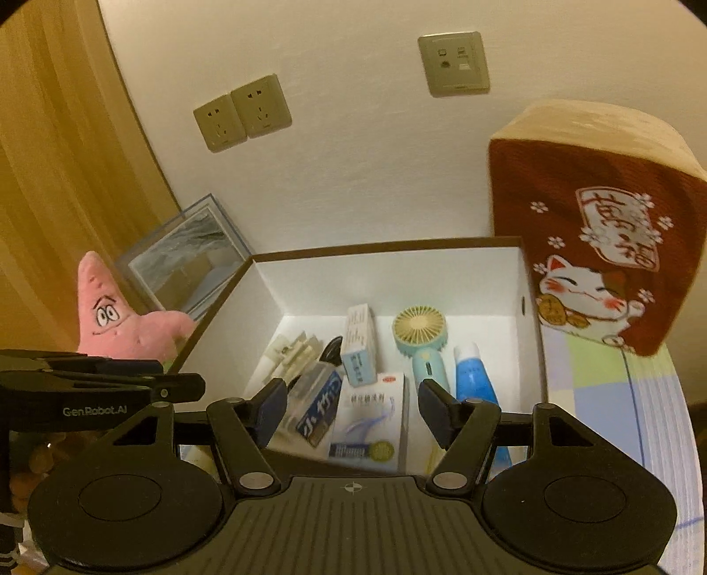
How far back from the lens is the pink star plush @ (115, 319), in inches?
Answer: It's roughly 15.0 inches from the lens.
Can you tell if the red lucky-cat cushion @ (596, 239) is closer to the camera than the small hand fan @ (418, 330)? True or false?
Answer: True
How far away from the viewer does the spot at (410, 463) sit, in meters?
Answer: Approximately 0.286 meters.
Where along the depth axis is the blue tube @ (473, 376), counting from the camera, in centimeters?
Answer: Roughly 31.4 centimeters.
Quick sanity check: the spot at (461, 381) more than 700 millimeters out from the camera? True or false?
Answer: False
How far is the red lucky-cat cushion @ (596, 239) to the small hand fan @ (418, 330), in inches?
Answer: roughly 8.5 inches
